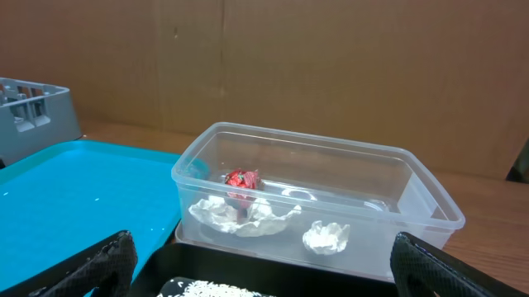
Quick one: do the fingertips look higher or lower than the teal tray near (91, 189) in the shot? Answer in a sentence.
The fingertips are lower in the shot.
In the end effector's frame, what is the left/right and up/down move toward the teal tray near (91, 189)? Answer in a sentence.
To center the teal tray near (91, 189) on the tool axis, the gripper moves 266 mm left and 159 mm down.
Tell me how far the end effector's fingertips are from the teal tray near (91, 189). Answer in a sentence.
The straight-line distance between the gripper tips and the teal tray near (91, 189) is 413 mm.
